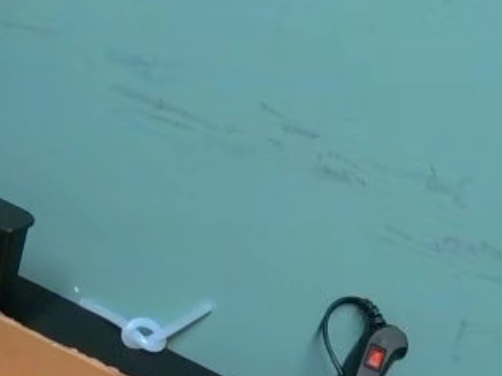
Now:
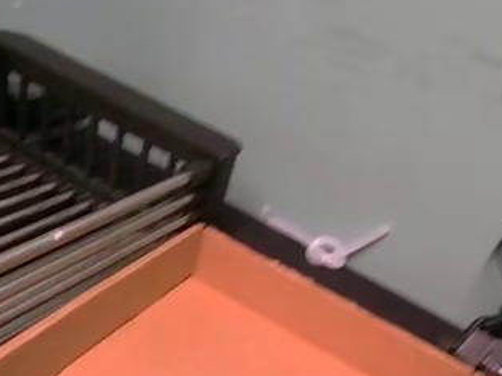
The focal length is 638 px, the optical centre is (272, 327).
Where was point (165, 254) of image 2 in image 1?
out of view
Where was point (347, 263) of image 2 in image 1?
[168, 346]
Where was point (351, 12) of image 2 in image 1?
[156, 81]
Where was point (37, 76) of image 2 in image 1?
out of view
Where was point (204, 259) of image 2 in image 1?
out of view
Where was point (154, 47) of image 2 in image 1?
out of view
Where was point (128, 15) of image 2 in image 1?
out of view
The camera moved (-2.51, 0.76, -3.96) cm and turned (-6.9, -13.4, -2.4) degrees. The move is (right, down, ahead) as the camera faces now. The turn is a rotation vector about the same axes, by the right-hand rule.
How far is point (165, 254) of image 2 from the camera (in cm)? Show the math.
Match in image 1: out of view, so can't triangulate
Depth ~ 37.9 cm
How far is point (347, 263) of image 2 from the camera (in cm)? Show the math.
Match in image 1: (168, 346)
Lens distortion: small
With the camera's turn undone = (168, 346) rotated by (6.9, 13.4, 2.4) degrees = (319, 268)
Disparity in x = 319 - 347 = -28 px
Pixels from centre = 319 - 272 = 47 px
Depth = (focal length * move right - pixels from centre * move ahead) / disparity = (638 * (-2.51) - 47 * (-3.96)) / (-28) = (-1601.38 - (-186.12)) / (-28) = -1415.26 / (-28) = 50.5 cm
